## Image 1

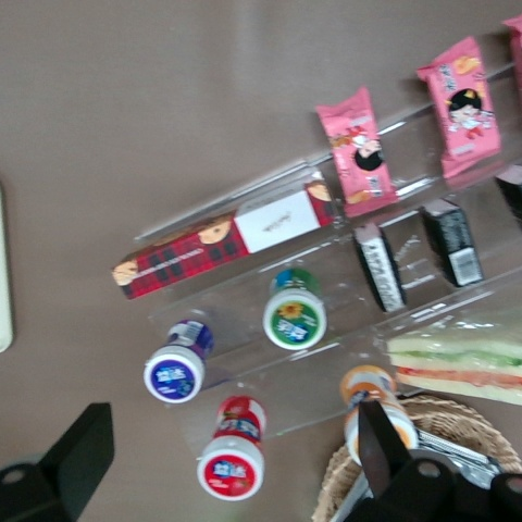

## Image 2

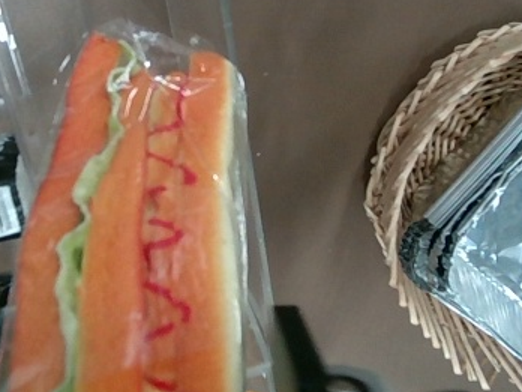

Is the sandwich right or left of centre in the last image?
left

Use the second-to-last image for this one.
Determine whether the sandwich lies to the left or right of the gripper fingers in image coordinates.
right

